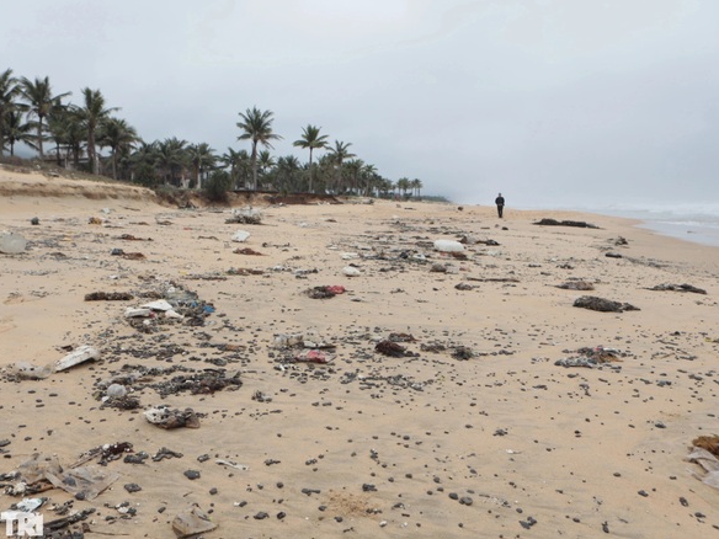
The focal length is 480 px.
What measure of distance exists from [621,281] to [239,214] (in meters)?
15.8

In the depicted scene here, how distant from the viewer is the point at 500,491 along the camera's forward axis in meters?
3.33

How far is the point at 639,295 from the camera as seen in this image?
10201mm

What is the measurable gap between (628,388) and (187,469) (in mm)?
4433

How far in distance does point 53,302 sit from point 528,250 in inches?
614

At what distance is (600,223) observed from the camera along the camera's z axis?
38774 mm

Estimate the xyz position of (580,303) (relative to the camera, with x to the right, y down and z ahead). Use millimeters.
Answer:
(4024, 619, 8926)

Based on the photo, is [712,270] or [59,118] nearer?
[712,270]

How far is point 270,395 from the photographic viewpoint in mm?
4630

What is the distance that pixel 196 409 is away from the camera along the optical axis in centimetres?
424

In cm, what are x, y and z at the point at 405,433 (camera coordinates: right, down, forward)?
(38, 137, 404)

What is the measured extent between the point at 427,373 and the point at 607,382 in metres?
1.93

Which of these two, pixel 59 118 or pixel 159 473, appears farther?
pixel 59 118

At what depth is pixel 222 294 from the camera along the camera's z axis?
8.55 meters

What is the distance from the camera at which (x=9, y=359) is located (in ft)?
16.4

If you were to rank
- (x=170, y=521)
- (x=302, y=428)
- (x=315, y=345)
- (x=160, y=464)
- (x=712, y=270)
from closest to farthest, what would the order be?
1. (x=170, y=521)
2. (x=160, y=464)
3. (x=302, y=428)
4. (x=315, y=345)
5. (x=712, y=270)

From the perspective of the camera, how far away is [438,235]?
74.4 feet

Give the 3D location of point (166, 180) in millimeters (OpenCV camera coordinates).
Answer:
(-26499, -12253, 65472)

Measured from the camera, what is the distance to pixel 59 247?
11.7 meters

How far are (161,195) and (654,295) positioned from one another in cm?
3045

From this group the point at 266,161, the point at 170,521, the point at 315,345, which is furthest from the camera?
the point at 266,161

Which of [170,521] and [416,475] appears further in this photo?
[416,475]

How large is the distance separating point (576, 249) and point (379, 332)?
50.4 ft
